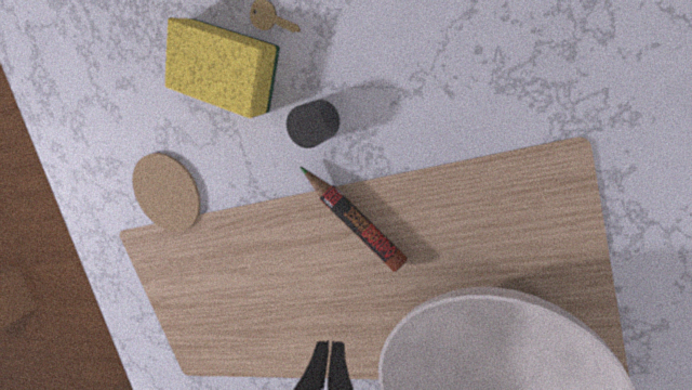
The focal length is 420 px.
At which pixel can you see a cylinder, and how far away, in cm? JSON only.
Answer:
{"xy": [313, 124], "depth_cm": 33.9}

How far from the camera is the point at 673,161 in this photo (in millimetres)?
285

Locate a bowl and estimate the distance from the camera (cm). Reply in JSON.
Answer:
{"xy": [496, 347], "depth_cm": 37.5}

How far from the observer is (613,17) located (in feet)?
0.888

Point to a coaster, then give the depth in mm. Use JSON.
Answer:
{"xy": [167, 192], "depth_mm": 457}

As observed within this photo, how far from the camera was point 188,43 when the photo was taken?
354 mm

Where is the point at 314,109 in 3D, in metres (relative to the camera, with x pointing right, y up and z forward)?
(-0.025, 0.067, 0.334)

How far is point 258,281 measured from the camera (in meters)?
0.457

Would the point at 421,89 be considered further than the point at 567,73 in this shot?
Yes

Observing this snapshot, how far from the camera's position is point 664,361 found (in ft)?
1.089

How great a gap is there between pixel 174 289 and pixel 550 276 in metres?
0.412

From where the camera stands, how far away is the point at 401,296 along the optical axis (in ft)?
1.305

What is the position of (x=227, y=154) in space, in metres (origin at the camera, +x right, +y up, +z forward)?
(-0.117, 0.040, 0.418)

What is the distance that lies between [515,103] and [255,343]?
0.378m

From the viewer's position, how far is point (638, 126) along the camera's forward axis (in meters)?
0.286

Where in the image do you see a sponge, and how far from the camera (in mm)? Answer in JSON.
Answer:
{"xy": [221, 66], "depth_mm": 350}

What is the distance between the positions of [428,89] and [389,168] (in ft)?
0.239

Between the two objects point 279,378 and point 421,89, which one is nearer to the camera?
point 421,89

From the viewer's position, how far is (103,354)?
2.347 m

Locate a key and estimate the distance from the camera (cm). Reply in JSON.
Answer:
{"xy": [269, 17], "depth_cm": 35.1}

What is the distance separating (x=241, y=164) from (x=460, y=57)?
0.224 m

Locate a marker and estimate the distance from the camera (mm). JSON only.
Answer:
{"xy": [357, 222], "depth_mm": 369}

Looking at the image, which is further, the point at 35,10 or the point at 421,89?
the point at 35,10
